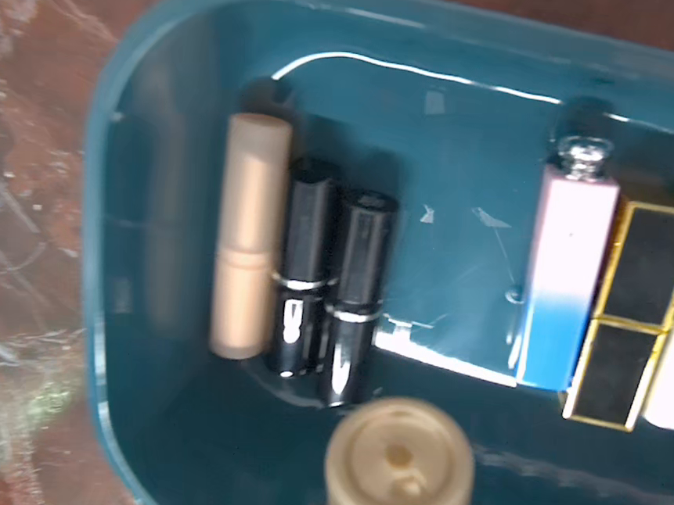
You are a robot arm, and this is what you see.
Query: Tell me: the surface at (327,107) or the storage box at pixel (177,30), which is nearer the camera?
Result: The storage box at pixel (177,30), I think.
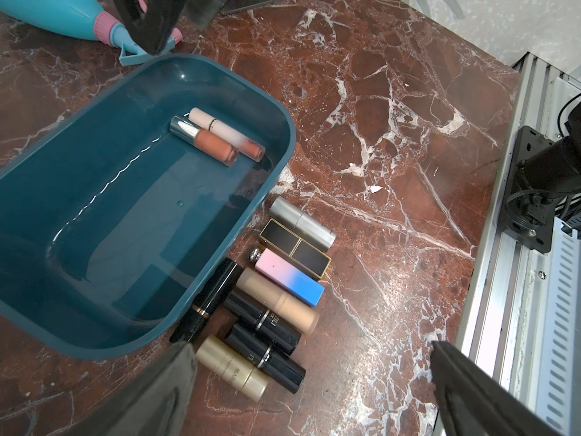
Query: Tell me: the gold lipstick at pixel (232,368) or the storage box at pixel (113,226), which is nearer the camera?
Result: The gold lipstick, I think.
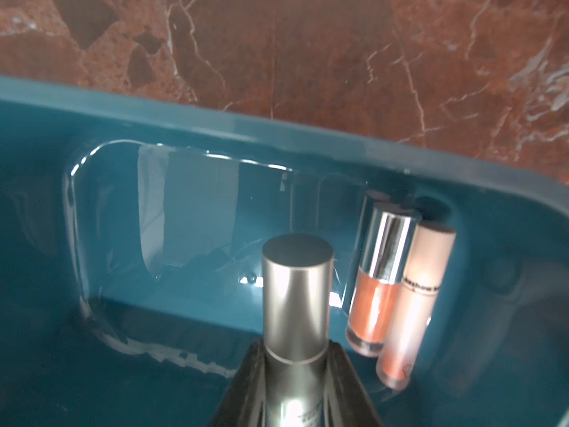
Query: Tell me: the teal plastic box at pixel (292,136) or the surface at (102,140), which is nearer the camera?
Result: The teal plastic box at pixel (292,136), I think.
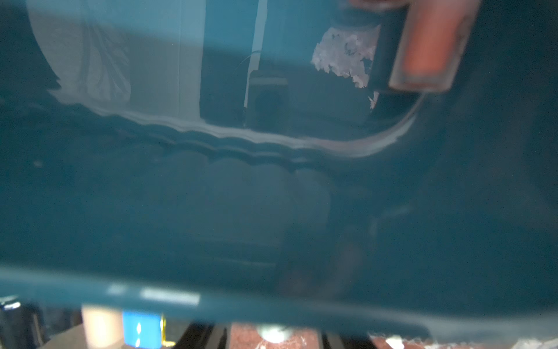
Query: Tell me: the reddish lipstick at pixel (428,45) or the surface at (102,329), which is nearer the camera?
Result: The reddish lipstick at pixel (428,45), I think.
